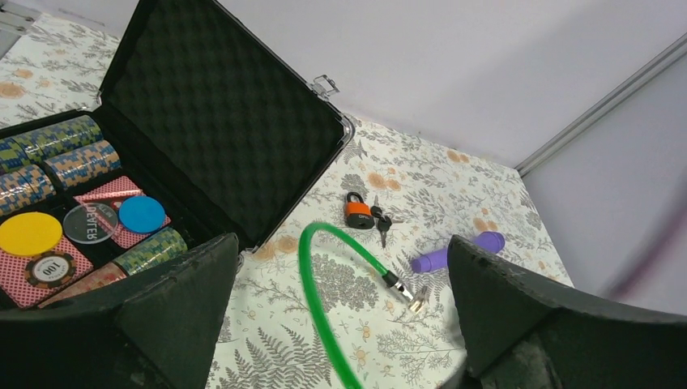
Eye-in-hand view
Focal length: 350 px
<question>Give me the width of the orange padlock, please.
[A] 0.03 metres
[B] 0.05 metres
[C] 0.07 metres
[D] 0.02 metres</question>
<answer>B</answer>
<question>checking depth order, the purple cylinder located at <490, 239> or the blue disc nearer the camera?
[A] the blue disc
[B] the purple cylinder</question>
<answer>A</answer>
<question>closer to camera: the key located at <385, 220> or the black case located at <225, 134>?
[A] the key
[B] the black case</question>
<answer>B</answer>
